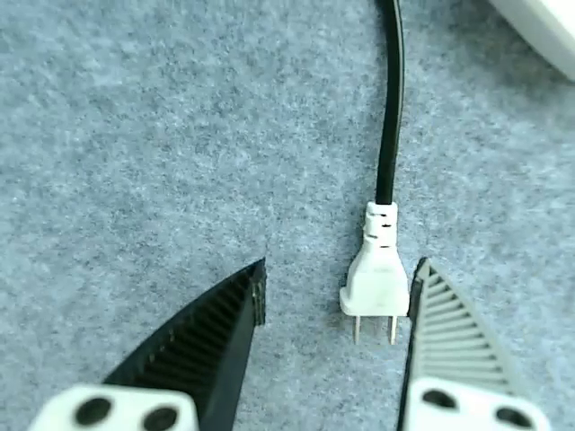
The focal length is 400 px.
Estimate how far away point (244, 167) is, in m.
0.134
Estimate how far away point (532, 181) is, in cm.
13.0
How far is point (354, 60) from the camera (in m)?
0.121
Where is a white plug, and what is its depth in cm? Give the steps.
Position in the image: (375, 291)
Opposite edges: (348, 271), (405, 274)
Span in the image = √((405 - 348)² + (274 - 271)²) = 57 px
True span ≈ 1.8 cm
Distance = focal length · true span / span in the image = 400 · 1.8 / 57 = 12.6 cm
